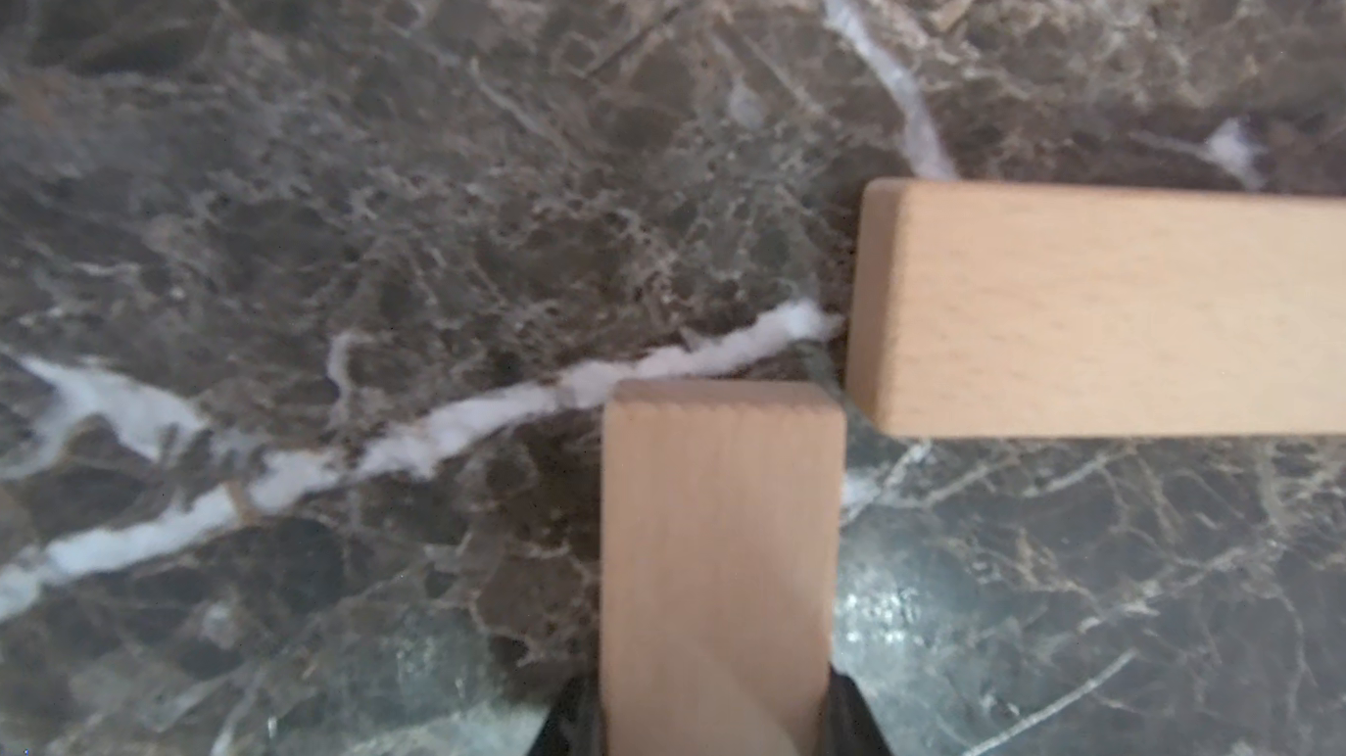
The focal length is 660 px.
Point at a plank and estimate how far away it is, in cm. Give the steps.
Position in the image: (1053, 309)
Endpoints: (1186, 435), (1196, 193)
Size in pixels = √((1196 - 1186)² + (435 - 193)²) = 242 px
Physical size ≈ 2.9 cm
Distance = focal length · physical size / size in pixels = 660 · 2.9 / 242 = 7.9 cm
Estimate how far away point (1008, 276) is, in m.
0.076
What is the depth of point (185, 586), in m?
0.087
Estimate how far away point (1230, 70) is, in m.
0.090
